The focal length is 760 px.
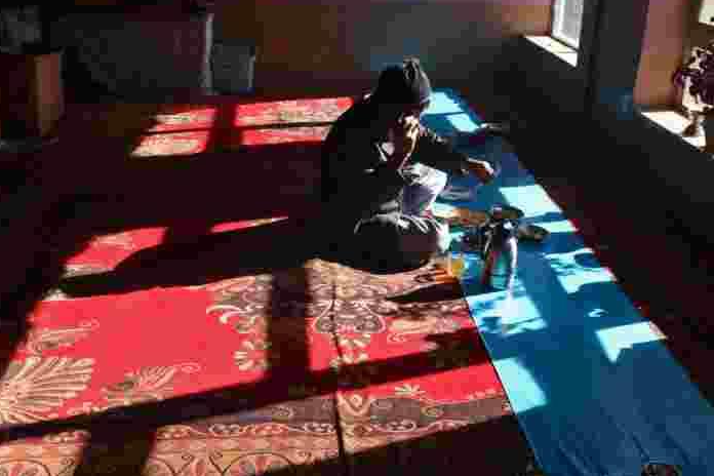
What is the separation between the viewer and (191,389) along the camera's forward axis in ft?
10.0

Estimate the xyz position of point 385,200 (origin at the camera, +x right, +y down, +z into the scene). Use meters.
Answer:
(0.15, -0.19, 3.95)

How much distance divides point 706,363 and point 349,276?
171 cm

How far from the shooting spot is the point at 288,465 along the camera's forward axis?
2.66 m

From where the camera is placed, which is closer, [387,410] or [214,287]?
[387,410]

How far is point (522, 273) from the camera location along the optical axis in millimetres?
3943

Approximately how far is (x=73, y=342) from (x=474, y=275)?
6.36ft

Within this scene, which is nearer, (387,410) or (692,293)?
(387,410)

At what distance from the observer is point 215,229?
177 inches

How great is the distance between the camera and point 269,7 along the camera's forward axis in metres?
8.00

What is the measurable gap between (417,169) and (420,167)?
6 centimetres

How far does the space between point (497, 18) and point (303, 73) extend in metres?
2.22

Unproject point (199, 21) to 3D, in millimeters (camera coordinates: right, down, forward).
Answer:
(-1486, -2050, 7201)

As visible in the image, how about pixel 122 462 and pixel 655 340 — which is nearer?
pixel 122 462

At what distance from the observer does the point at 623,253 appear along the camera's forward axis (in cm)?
427

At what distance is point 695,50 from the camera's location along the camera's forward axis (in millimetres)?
4608

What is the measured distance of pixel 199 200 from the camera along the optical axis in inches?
195

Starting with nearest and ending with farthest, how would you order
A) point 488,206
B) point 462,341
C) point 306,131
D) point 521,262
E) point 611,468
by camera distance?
point 611,468
point 462,341
point 521,262
point 488,206
point 306,131

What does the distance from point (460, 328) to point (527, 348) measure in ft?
1.06

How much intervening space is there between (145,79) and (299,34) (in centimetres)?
176

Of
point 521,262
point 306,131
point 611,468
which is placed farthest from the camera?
point 306,131

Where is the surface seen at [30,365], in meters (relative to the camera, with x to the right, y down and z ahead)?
(-1.36, 0.53, 3.20)

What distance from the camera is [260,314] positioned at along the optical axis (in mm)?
3582
